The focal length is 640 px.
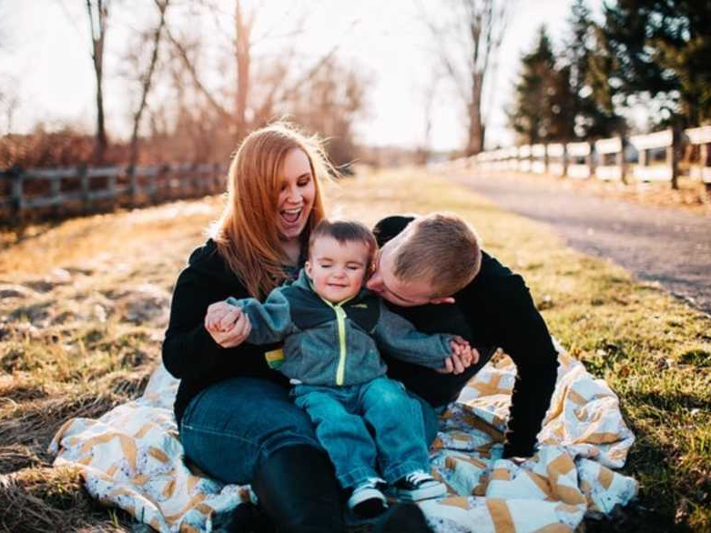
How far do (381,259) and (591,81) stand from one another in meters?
21.2

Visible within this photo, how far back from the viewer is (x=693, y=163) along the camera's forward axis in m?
9.82

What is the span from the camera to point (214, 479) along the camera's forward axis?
2.31 m

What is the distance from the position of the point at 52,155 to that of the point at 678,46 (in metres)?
13.9

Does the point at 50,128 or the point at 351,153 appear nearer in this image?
the point at 50,128

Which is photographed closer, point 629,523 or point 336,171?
point 629,523

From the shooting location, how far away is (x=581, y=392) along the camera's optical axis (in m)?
2.79

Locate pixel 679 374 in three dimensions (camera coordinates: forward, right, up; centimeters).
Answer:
(292, 147, -49)

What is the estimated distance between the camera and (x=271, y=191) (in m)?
2.65

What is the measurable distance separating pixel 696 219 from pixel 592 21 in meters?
15.9

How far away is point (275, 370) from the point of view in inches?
95.3

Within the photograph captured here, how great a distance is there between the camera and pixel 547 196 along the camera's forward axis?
41.2 feet

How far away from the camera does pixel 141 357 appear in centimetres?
416

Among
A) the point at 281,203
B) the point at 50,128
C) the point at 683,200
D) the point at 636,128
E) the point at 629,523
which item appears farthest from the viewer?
the point at 636,128

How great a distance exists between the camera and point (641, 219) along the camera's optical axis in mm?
7909

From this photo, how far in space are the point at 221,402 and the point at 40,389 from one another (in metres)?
1.86

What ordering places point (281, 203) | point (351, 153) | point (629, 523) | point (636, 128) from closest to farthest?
1. point (629, 523)
2. point (281, 203)
3. point (636, 128)
4. point (351, 153)

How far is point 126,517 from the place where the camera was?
2203mm

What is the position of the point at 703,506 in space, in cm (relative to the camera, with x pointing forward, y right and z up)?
(203, 109, -76)

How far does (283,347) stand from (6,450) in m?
1.39

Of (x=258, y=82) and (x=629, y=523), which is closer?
(x=629, y=523)

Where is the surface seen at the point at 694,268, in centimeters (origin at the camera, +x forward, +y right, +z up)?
(495, 260, -2)

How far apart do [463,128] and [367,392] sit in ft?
144
